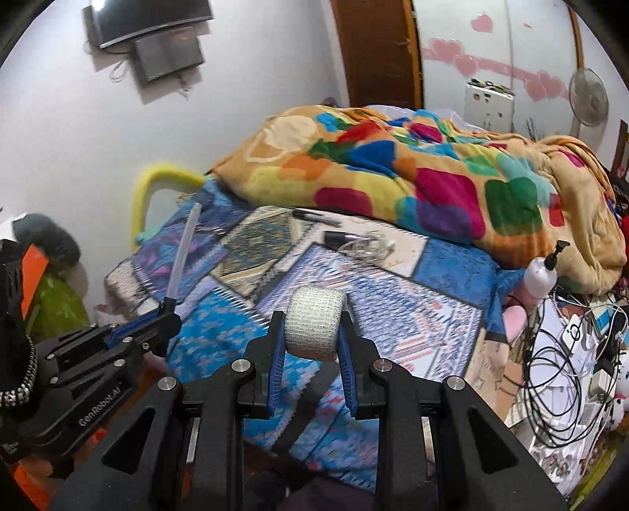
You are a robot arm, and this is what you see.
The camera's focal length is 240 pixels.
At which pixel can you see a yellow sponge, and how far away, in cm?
I don't see any yellow sponge in this image.

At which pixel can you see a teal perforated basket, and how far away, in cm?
This photo doesn't show any teal perforated basket.

Can the camera see the white bandage roll right now? Yes or no?
yes

Depth-wise, which is further back, point (x=318, y=195) or point (x=381, y=331)?
Point (x=318, y=195) is deeper.

